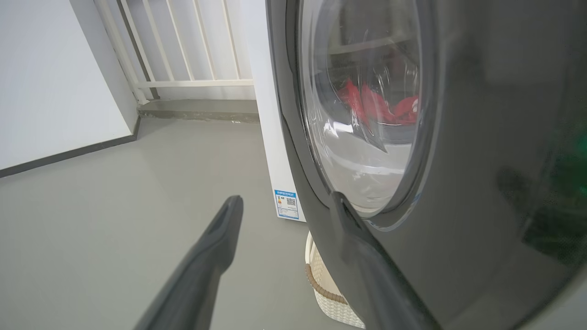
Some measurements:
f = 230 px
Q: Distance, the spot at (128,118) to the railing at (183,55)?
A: 50 cm.
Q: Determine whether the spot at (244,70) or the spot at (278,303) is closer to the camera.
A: The spot at (278,303).
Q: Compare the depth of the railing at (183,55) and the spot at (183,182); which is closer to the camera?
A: The spot at (183,182).
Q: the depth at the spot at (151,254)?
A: 64 cm.
